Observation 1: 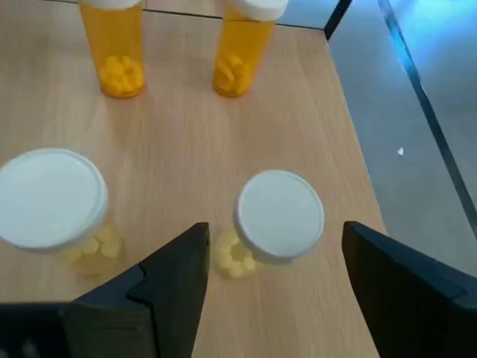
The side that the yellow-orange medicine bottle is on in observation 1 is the left.
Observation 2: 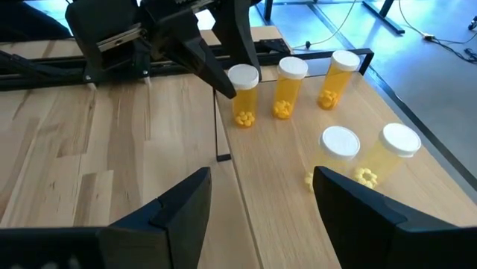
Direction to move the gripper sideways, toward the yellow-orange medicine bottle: right.
